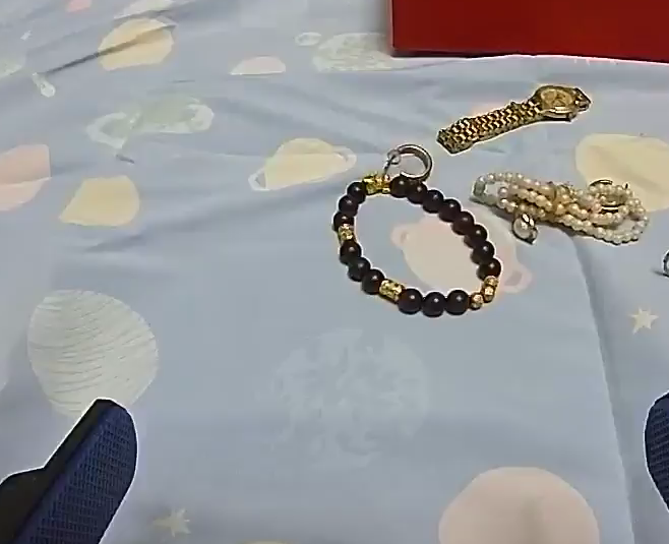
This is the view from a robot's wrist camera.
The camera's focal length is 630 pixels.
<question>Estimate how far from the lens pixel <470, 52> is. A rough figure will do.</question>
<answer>305 millimetres</answer>
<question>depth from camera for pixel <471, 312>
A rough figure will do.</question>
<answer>211 millimetres</answer>
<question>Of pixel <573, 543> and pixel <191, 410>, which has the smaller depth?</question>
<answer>pixel <573, 543></answer>
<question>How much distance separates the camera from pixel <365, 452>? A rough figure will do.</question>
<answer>183 millimetres</answer>
